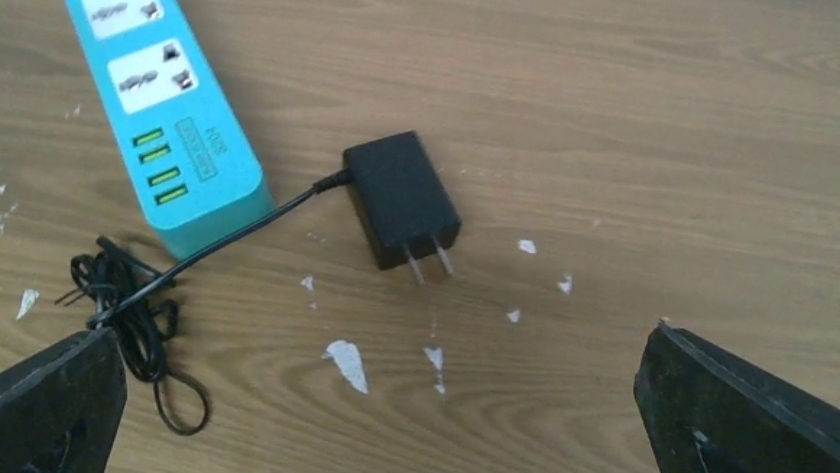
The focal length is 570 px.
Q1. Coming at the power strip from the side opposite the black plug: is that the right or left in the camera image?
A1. left

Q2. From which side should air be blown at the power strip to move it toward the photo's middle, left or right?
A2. left

